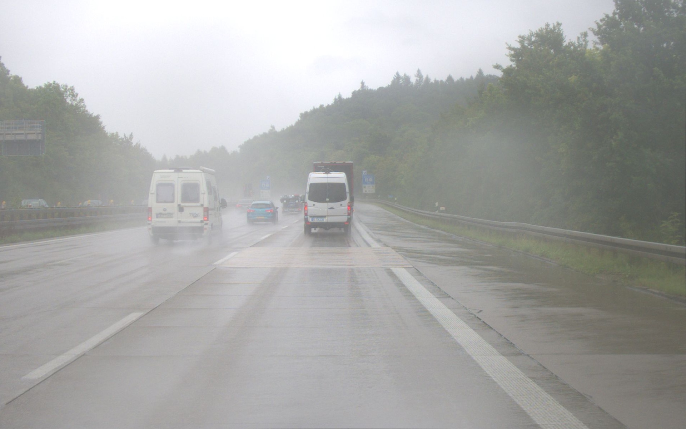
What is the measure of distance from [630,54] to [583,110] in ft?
8.39

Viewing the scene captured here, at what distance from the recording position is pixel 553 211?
179 ft

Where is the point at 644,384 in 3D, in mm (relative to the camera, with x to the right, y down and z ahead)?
(2424, 1380, 9790)

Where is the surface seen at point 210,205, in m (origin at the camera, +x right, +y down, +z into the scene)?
(-4.02, -0.15, 37.69)

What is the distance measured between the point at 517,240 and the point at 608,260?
10.9 metres

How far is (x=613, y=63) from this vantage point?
4323cm

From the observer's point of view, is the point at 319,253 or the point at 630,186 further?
the point at 319,253

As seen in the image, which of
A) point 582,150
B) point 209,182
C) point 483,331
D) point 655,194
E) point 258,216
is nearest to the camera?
point 483,331

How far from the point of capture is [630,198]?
1643 inches

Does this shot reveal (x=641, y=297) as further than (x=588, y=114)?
No

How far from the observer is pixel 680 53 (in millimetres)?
42598

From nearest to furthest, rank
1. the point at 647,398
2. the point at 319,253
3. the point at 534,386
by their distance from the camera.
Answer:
the point at 647,398, the point at 534,386, the point at 319,253

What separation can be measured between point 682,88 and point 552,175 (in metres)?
12.6

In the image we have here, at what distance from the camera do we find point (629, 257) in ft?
82.5

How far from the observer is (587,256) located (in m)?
27.5

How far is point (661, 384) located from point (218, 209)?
2901 cm

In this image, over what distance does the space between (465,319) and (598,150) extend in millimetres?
29972

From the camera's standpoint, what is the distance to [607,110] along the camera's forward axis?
42.9 metres

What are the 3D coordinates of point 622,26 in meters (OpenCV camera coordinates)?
(9.93, -6.42, 43.16)

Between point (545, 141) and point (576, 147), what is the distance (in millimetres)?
10749

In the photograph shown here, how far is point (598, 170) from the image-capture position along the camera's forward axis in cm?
4392

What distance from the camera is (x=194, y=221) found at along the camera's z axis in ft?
124

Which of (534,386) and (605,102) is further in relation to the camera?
(605,102)
